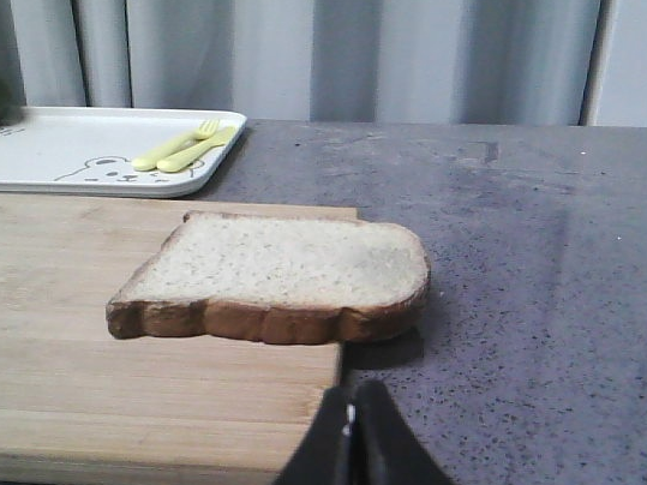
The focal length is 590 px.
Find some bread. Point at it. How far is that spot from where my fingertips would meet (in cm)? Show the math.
Where the fingertips would meet: pixel (364, 429), depth ≈ 11.7 cm
Bread: pixel (279, 280), depth ≈ 27.6 cm
Forward = object depth - fingertip depth = 27.6 - 11.7 = 15.9 cm
Right of the fingertips ≈ -3.6 cm
Down from the fingertips ≈ -2.6 cm
Distance = √(forward² + right² + down²) = √(15.9² + (-3.6)² + (-2.6)²) = 16.5 cm
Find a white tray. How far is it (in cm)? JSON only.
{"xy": [66, 150], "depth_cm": 56.4}
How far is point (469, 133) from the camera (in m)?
0.68
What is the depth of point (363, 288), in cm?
27.0
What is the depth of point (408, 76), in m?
0.72
